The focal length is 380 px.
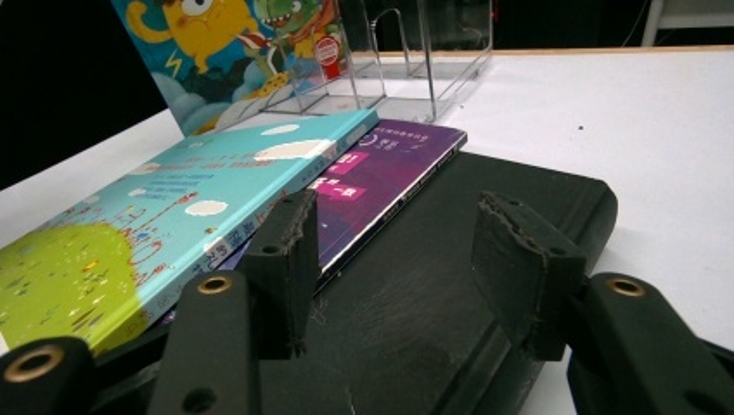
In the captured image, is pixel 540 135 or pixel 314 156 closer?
pixel 314 156

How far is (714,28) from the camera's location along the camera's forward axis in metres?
1.389

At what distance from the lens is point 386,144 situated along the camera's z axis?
0.742 feet

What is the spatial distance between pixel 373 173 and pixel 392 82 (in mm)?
259

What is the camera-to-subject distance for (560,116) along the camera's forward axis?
29.5 cm

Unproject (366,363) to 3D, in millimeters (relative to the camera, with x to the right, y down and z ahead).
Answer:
(0, 52, 125)

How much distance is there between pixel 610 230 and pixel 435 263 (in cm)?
8.6

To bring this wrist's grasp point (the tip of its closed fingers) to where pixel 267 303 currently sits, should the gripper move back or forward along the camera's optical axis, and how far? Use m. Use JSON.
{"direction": "back", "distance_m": 0.040}

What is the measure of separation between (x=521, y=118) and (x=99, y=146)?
1.668 ft

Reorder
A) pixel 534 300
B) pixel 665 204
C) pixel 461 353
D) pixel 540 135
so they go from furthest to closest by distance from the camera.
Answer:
pixel 540 135, pixel 665 204, pixel 461 353, pixel 534 300

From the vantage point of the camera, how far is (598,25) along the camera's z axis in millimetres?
1379

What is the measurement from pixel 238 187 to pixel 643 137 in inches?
10.35

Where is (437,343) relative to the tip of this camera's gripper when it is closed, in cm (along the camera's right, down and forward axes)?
(1.5, 3.9, 1.4)

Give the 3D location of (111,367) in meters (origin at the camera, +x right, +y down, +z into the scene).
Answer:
(-0.044, 0.028, 0.064)

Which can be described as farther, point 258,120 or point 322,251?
point 258,120

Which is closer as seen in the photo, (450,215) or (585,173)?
(450,215)

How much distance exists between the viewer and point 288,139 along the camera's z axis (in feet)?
0.821

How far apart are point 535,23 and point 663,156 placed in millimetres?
1760

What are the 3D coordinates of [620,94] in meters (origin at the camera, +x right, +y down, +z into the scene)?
(0.205, -0.091, 0.301)

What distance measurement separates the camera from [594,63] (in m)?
0.357

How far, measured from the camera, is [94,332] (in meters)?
0.131

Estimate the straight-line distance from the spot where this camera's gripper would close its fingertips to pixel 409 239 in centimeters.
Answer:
5.7

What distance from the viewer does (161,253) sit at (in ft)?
0.570

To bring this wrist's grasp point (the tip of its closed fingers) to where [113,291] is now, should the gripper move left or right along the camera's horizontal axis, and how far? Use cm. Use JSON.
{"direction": "left", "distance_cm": 11.7}

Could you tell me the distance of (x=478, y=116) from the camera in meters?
0.323

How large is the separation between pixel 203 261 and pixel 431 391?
0.361 ft

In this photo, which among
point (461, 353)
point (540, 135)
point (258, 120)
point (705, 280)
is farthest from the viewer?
point (258, 120)
